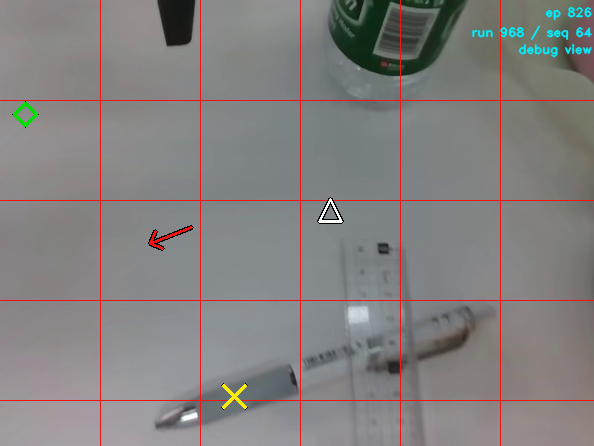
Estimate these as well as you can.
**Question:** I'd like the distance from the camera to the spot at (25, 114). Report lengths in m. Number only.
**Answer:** 0.264

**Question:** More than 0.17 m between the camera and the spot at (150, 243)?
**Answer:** yes

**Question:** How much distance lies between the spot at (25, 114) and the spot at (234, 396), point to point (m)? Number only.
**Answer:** 0.162

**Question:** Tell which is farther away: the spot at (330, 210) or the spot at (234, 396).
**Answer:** spot at (330, 210)

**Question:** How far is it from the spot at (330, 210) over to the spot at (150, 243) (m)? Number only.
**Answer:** 0.083

